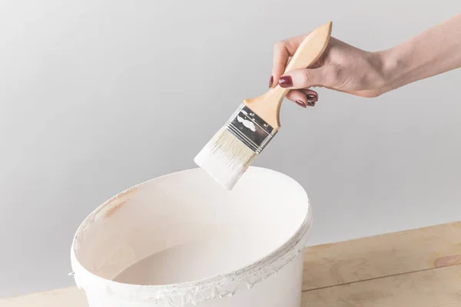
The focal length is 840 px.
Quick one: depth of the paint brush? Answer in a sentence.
The camera is separated from the paint brush by 0.906m.
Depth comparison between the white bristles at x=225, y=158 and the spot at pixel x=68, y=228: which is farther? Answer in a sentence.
Comparing the spot at pixel x=68, y=228 and the white bristles at x=225, y=158, the more distant object is the spot at pixel x=68, y=228.
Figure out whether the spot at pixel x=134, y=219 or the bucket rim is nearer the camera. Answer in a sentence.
When the bucket rim and the spot at pixel x=134, y=219 are compared by distance to the camera, the closer is the bucket rim.
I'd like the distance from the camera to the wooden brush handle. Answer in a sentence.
Seen from the camera, the wooden brush handle lies at a depth of 0.898m.
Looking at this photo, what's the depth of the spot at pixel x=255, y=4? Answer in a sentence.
The spot at pixel x=255, y=4 sits 1.194m from the camera.
